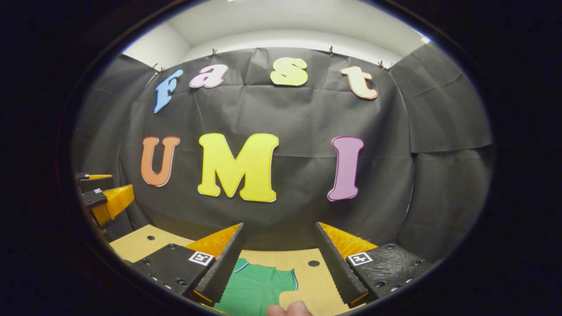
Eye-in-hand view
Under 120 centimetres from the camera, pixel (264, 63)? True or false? true
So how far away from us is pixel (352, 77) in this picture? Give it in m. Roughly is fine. I'd estimate 0.57 metres.
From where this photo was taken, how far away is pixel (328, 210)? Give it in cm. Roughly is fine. Close to 57 centimetres.
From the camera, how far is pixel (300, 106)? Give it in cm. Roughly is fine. Depth: 60 centimetres.
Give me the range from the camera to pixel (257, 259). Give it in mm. Somewhere near 515 millimetres.
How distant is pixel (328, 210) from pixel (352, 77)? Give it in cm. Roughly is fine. I'd say 80 centimetres.
